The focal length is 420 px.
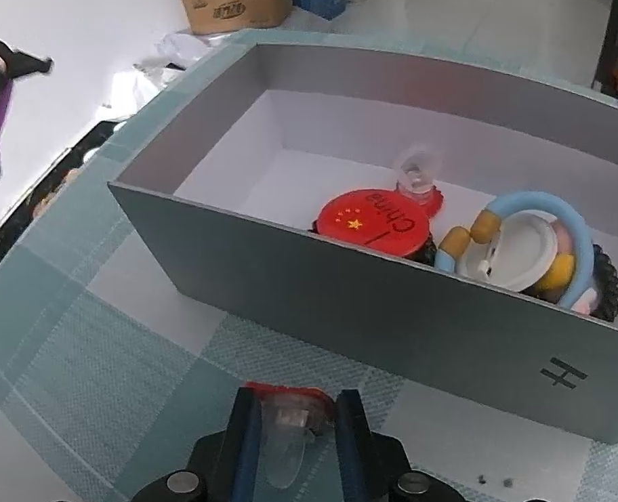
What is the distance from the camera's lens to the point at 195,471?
2.98 inches

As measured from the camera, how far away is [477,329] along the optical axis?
0.295ft

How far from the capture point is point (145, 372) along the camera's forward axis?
0.477 feet

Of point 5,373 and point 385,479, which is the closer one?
point 385,479

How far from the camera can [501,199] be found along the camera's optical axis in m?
0.140

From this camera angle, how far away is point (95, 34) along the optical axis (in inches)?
33.50

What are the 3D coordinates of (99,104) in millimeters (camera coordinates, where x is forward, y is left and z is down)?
(952, 541, -396)

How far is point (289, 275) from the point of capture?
11.1cm

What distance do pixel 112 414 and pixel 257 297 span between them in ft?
0.242

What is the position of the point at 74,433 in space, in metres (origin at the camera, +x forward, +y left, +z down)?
(0.132, 0.091, 0.069)

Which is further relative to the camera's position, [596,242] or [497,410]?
[596,242]

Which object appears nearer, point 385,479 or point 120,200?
point 385,479

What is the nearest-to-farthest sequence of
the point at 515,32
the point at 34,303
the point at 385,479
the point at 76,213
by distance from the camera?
the point at 385,479 < the point at 34,303 < the point at 76,213 < the point at 515,32

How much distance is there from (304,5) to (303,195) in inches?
47.14

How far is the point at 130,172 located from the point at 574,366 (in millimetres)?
138

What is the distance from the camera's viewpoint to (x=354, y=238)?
14.8 cm

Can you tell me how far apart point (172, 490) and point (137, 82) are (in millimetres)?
1073

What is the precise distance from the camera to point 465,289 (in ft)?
0.266

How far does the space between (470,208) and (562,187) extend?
42 millimetres

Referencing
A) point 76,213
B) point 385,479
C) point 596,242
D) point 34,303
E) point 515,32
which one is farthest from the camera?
point 515,32

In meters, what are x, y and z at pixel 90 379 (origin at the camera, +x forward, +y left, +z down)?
(0.146, 0.088, 0.050)

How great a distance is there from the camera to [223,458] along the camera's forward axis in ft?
0.265

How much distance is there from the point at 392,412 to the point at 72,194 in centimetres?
21.1
